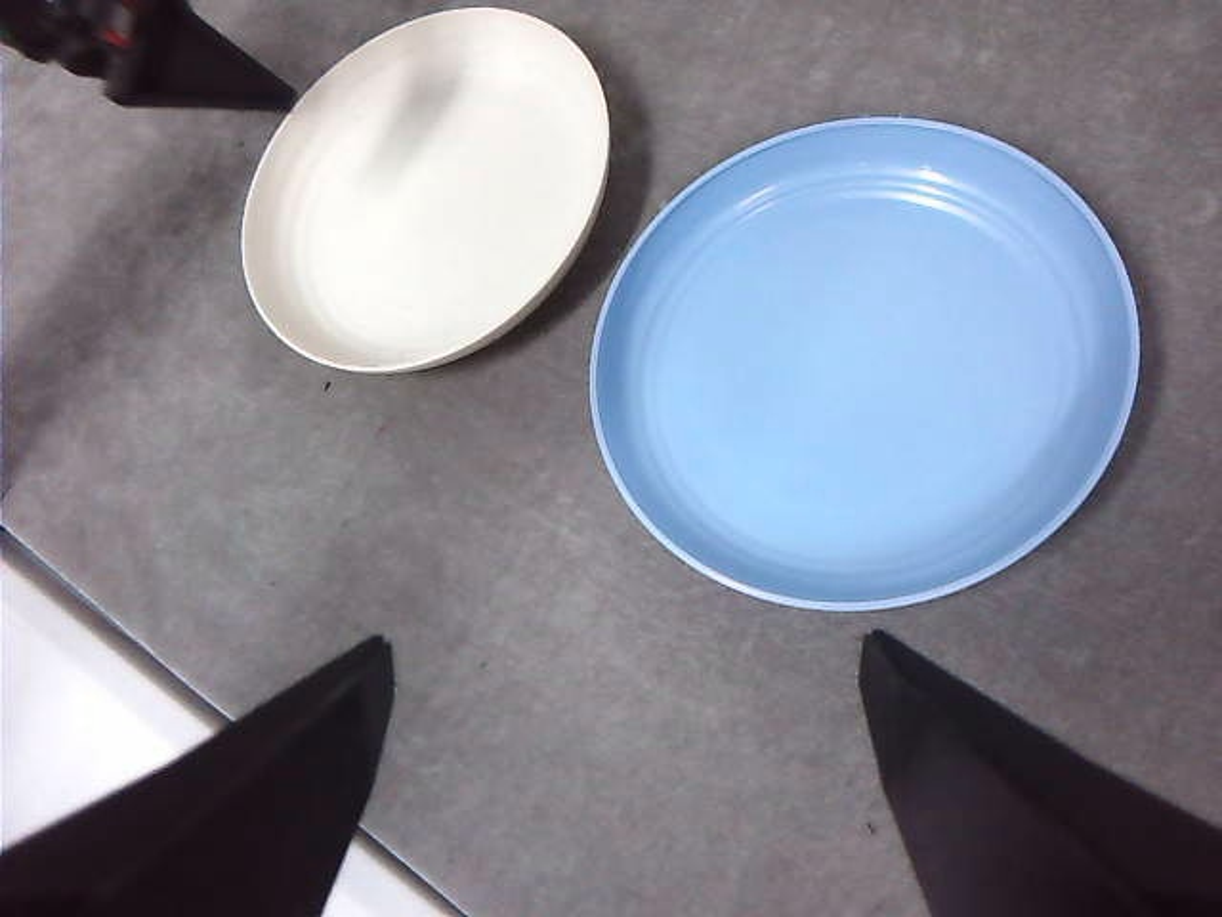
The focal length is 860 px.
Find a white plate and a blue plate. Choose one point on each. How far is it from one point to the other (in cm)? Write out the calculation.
White plate: pixel (430, 182), depth ≈ 44.4 cm
Blue plate: pixel (863, 358), depth ≈ 34.5 cm
Gap in the image plane ≈ 22.1 cm
Depth gap = 44.4 - 34.5 = 9.9 cm
Straight-line distance = √(gap in the image plane² + depth gap²) = √(22.1² + 9.9²) = 24.2 cm
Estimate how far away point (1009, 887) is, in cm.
8.5
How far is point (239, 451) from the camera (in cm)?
43.7
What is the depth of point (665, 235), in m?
0.37
